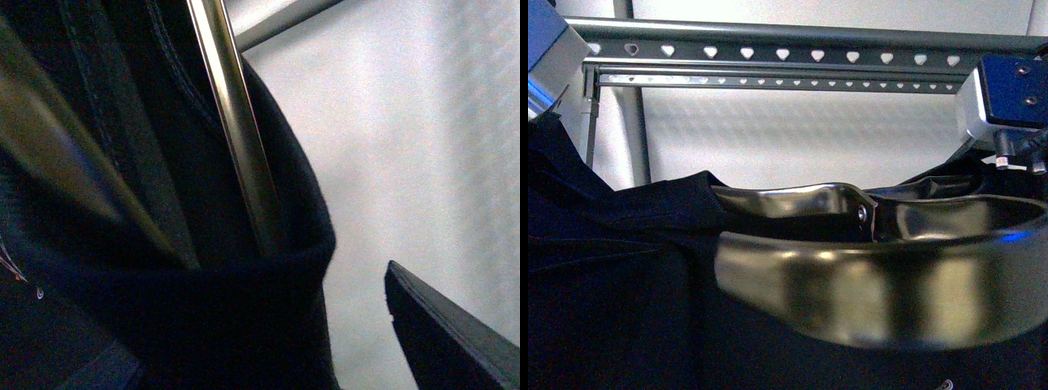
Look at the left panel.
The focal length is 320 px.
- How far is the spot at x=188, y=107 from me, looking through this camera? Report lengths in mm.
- 109 millimeters.
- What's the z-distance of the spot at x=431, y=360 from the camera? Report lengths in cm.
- 8 centimeters.
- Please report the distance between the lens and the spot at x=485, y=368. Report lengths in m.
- 0.06 meters.
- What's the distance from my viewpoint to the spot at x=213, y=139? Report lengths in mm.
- 108 millimeters.
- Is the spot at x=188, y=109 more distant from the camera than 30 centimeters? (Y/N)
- N.
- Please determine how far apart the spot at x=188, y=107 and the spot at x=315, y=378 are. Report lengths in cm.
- 9 centimeters.
